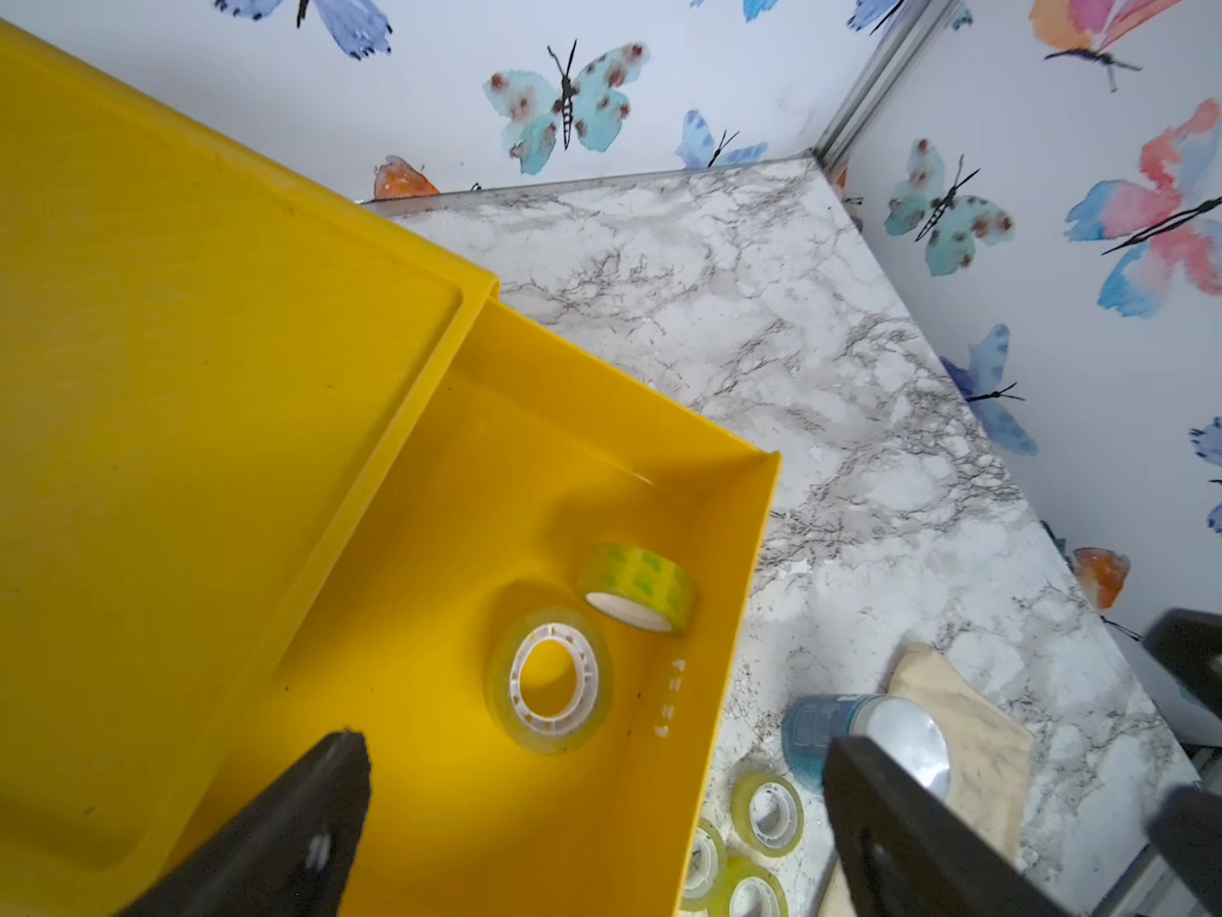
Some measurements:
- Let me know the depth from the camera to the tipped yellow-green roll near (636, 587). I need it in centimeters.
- 18.6 cm
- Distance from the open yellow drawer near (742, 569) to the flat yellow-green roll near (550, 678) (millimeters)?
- 83 mm
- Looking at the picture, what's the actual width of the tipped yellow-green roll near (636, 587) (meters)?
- 0.029 m
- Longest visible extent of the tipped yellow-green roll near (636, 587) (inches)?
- 1.7 in
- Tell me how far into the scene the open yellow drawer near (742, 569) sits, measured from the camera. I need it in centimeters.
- 18.2 cm
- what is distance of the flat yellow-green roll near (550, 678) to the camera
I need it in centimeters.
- 19.8 cm
